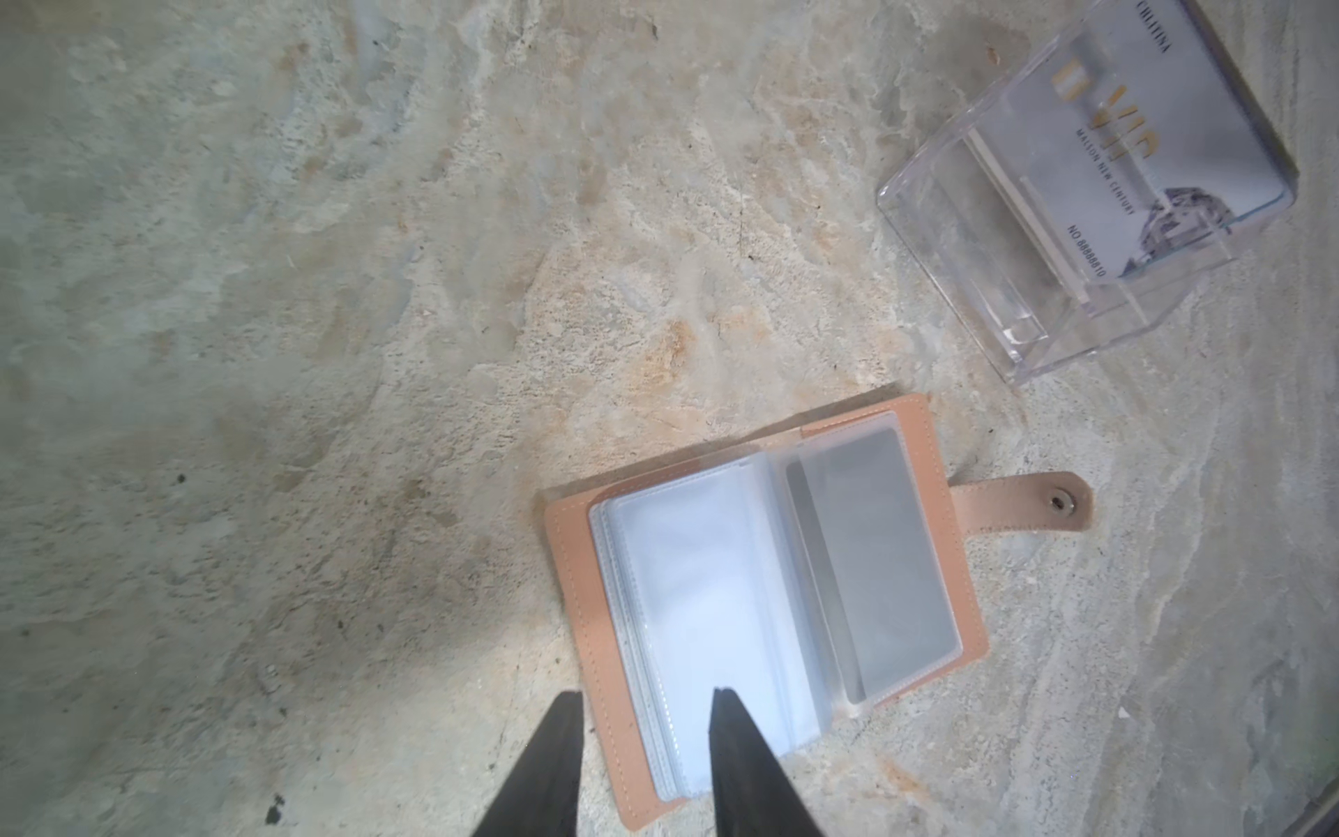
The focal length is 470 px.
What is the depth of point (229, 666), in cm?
13.0
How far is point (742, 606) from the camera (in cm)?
16.8
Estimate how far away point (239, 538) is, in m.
0.133
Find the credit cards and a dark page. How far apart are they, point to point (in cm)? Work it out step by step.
Credit cards: pixel (1130, 145), depth ≈ 17.0 cm
Dark page: pixel (877, 566), depth ≈ 18.4 cm
Gap across the image ≈ 17.0 cm
Depth gap = 18.4 - 17.0 = 1.4 cm
Straight-line distance = √(gap across the image² + depth gap²) = √(17.0² + 1.4²) = 17.1 cm
